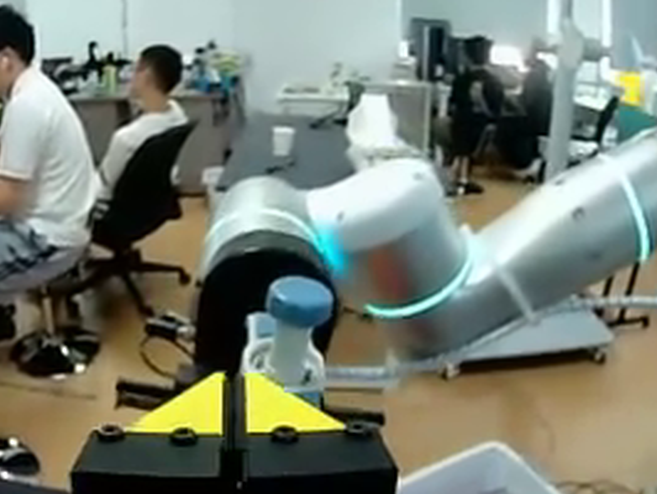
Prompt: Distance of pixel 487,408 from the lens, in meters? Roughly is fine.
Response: Around 1.76 meters.

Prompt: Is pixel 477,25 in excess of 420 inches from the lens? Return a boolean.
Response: False

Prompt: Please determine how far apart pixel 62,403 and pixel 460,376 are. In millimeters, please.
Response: About 1450 millimeters, straight-line.

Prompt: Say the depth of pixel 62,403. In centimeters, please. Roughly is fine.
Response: Somewhere near 163 centimeters.

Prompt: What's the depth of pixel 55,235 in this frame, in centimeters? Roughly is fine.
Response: Maybe 153 centimeters.

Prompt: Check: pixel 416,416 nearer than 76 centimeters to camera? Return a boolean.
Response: False

